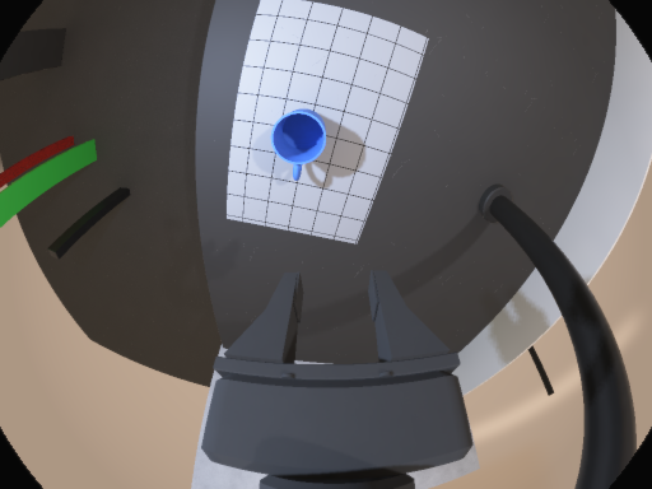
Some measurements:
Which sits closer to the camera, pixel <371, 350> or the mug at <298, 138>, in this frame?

The mug at <298, 138>

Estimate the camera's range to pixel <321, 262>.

521 mm

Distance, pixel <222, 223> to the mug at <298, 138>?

239 mm

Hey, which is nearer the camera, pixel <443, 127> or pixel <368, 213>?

Pixel <443, 127>

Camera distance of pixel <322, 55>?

278 mm

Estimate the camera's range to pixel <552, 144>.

328 mm

